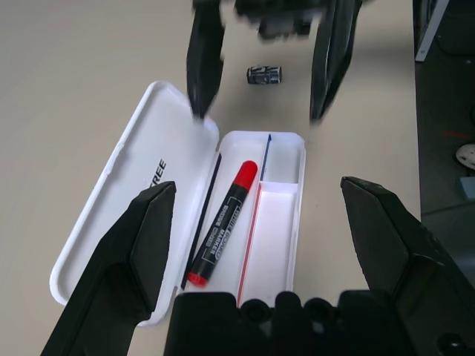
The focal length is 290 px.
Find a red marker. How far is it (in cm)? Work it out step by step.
Location: (223, 224)
Edge pixels: (194, 286), (252, 161)
Apparent size = √((252 − 194)² + (286 − 161)²) = 138 px
Actual size ≈ 12.7 cm
Depth = focal length × actual size ÷ apparent size = 290 × 12.7 ÷ 138 = 26.7 cm
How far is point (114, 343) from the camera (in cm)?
7.5
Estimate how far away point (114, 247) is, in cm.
8.0
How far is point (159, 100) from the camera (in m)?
0.265
